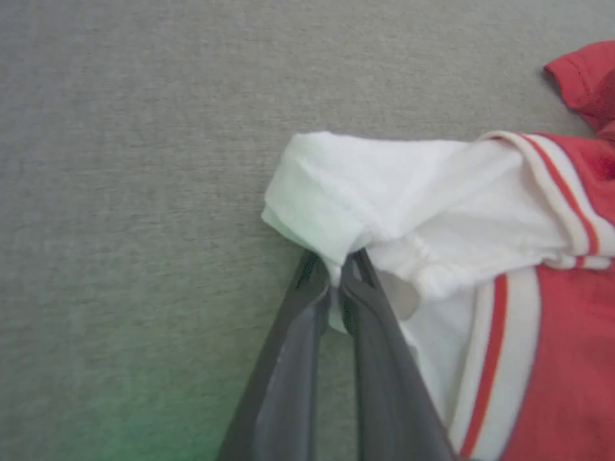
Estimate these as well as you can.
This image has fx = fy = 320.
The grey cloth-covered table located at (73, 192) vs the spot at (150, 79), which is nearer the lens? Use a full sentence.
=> Comparing how far the grey cloth-covered table located at (73, 192) and the spot at (150, 79) are from the camera, the nearer is the grey cloth-covered table located at (73, 192).
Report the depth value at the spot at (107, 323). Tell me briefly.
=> The spot at (107, 323) sits 8 centimeters from the camera.
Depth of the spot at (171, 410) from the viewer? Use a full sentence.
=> The estimated depth of the spot at (171, 410) from the camera is 8 centimeters.
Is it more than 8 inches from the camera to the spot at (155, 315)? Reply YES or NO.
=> NO
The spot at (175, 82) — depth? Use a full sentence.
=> The spot at (175, 82) appears at a camera distance of 12 centimeters.
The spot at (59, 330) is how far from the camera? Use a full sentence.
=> Measured from the camera, the spot at (59, 330) is 8 centimeters away.
